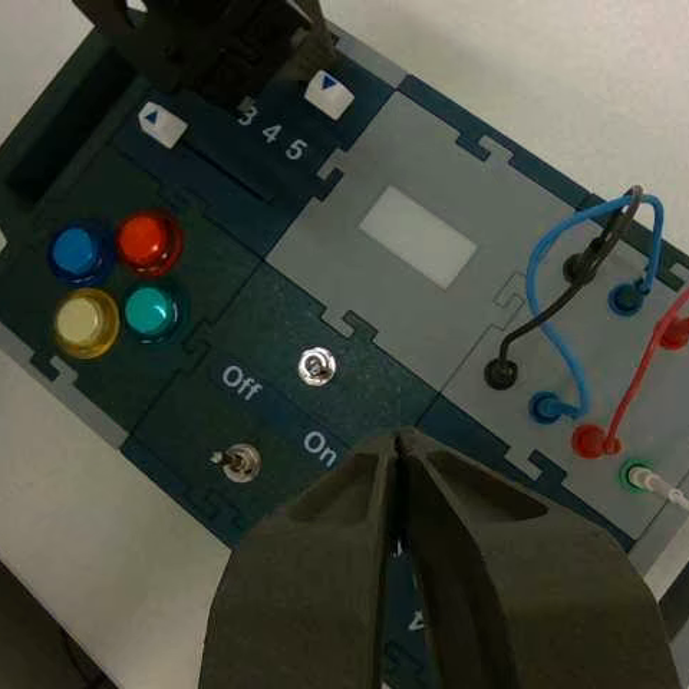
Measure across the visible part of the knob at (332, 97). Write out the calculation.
Physical size ≈ 2.1 cm
Endpoints: (311, 81), (347, 109)
Size in the image = √((347 − 311)² + (109 − 81)²) = 46 px
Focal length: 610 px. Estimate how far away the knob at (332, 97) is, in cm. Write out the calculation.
Distance = focal length × physical size / size in the image = 610 × 2.1 / 46 = 27.8 cm
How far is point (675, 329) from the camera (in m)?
0.242
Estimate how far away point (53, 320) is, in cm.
28.4
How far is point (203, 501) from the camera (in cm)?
26.8
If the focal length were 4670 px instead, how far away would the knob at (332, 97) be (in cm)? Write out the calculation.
Distance = focal length × physical size / size in the image = 4670 × 2.1 / 46 = 213.2 cm
